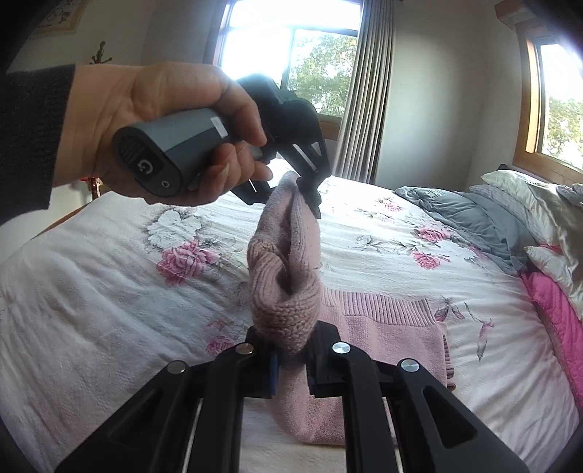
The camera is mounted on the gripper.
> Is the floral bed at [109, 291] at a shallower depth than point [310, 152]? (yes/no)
No.
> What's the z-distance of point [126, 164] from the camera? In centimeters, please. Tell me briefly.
Measured from the camera, point [126, 164] is 8.0 cm away.
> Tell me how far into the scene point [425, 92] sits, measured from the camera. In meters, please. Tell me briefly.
From where the picture was taken, point [425, 92] is about 1.269 m away.
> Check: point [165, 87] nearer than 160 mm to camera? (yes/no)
Yes.
